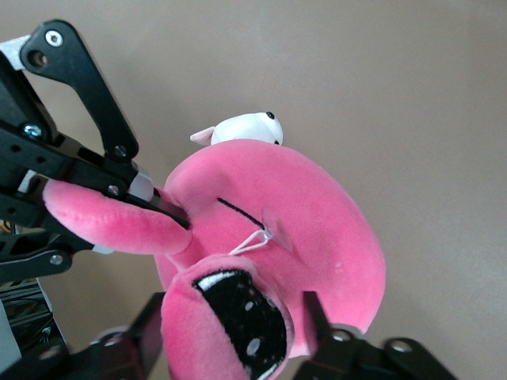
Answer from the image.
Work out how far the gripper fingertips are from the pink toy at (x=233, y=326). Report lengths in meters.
That's about 0.033 m.
